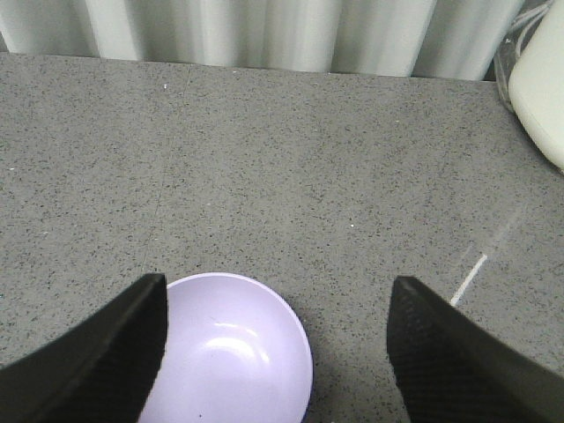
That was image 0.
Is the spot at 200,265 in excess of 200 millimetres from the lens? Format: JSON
{"answer": true}

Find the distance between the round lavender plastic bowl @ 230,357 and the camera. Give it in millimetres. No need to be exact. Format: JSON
{"answer_mm": 337}

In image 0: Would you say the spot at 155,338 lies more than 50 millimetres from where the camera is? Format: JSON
{"answer": true}

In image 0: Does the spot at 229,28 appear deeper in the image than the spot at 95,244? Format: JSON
{"answer": true}

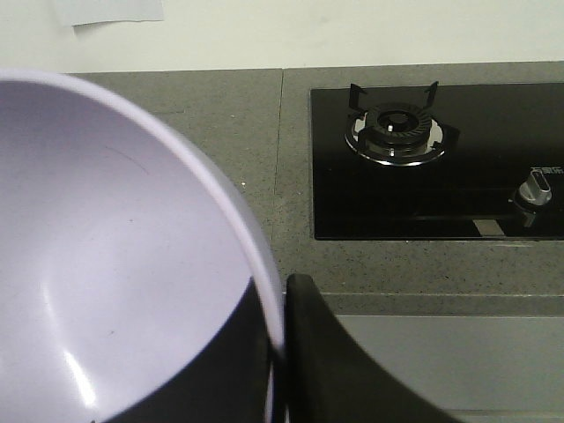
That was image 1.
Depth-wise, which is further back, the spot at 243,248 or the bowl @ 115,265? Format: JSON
{"answer": "bowl @ 115,265"}

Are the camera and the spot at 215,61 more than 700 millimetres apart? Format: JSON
{"answer": true}

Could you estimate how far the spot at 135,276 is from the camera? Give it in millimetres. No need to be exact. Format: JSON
{"answer_mm": 164}

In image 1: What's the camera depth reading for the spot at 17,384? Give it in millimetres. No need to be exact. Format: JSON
{"answer_mm": 156}

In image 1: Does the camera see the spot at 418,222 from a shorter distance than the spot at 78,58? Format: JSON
{"answer": true}

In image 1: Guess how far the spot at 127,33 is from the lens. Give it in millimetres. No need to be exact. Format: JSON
{"answer_mm": 923}

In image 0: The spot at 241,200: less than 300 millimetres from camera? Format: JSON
{"answer": false}

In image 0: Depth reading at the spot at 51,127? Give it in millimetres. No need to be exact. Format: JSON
{"answer_mm": 504}

